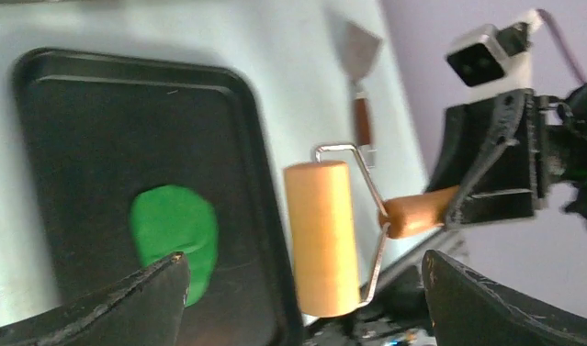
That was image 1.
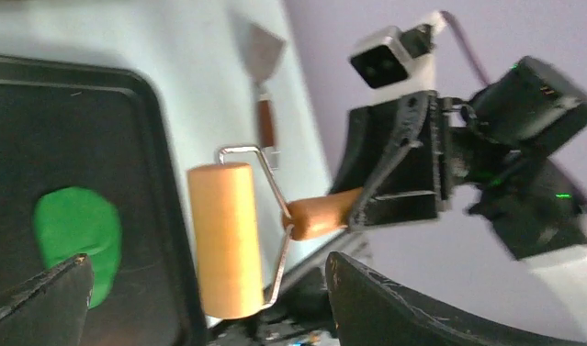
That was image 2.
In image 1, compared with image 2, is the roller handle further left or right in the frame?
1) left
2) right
2)
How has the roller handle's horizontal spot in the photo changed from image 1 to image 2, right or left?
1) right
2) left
2)
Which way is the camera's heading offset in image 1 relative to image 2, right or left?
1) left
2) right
1)
